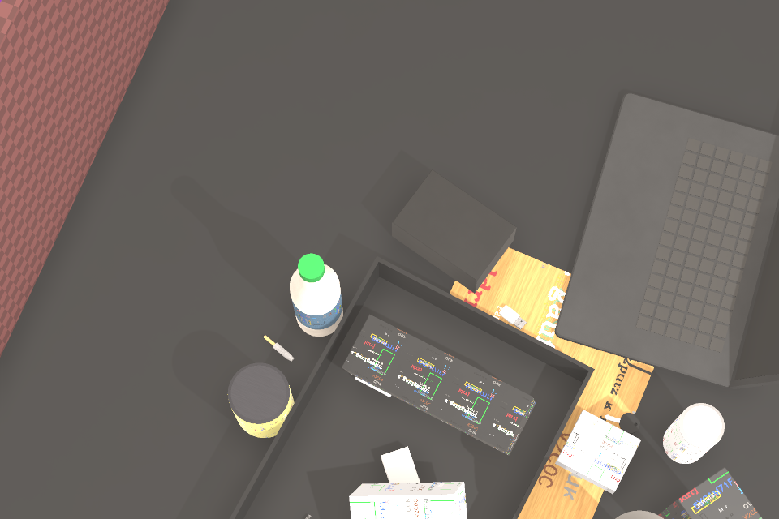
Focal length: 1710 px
Q1. Depth reading at the box at (598, 452)? Round it. Reply in plain English.
A1. 7 feet from the camera.

Q2. I want to know how far the bottle at (316, 296) is from the camera. Round it. Reply in plain English.
A2. The bottle at (316, 296) sits about 7 feet away.

Q3. At what distance from the camera does point (422, 508) appear? Round it. Reply in plain English.
A3. The depth is 7 feet.

Q4. Distance of the key at (626, 422) from the lens? Round it. Reply in plain English.
A4. That's 7 feet.

Q5. Is point (498, 452) more than 20 feet from where the picture was taken?
A5. No

Q6. Camera distance of the plug at (280, 349)? Round it. Reply in plain English.
A6. It's about 7 feet away.

Q7. Find the distance between point (422, 508) and the bottle at (316, 296). Round it. Reply in plain English.
A7. Around 1 foot, point to point.

Q8. For this image, determine the depth of point (471, 427). Round it. Reply in plain English.
A8. Approximately 7 feet.

